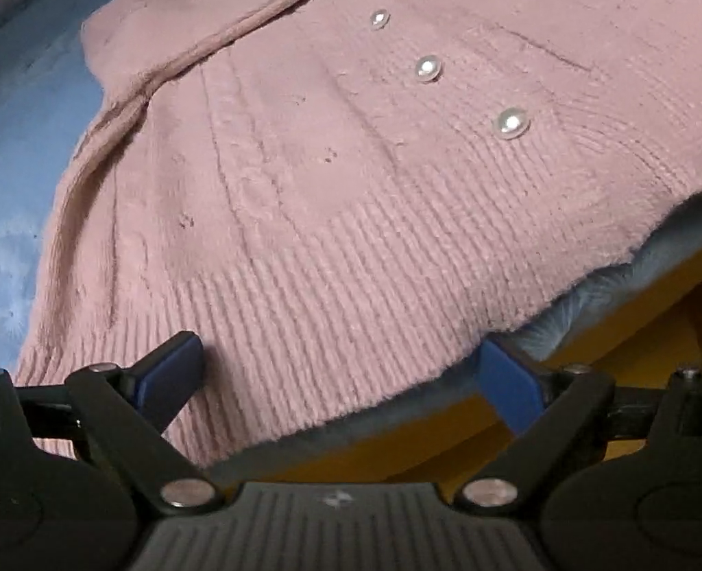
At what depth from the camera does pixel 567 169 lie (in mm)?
152

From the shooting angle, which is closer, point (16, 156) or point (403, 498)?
point (403, 498)

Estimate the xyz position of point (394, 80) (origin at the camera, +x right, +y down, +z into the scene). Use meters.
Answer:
(0.019, -0.089, 0.212)

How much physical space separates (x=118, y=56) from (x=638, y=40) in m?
0.33

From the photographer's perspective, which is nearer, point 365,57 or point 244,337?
point 244,337

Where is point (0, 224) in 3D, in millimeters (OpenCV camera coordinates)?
(-229, -33, 277)

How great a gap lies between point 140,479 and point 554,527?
2.21 inches

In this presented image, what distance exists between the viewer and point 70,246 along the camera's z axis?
0.21 metres

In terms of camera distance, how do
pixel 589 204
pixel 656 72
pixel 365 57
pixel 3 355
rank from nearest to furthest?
1. pixel 589 204
2. pixel 656 72
3. pixel 3 355
4. pixel 365 57

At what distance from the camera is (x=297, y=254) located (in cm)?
17.1

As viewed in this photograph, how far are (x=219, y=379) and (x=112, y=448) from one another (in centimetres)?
7.8

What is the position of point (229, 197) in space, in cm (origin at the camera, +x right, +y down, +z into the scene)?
(-4.9, -3.5, 20.2)

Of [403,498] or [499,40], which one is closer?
[403,498]

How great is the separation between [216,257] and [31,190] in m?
0.20

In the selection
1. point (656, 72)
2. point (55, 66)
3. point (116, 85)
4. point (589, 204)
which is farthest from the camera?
point (55, 66)

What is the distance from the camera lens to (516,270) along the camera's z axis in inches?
5.69

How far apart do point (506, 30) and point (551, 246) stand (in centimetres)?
12.7

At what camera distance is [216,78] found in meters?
0.28

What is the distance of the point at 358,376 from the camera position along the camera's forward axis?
0.14 metres

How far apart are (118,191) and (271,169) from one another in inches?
3.39

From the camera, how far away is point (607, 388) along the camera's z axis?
0.09 meters

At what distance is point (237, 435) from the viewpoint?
0.468ft

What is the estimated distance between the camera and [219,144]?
0.749ft
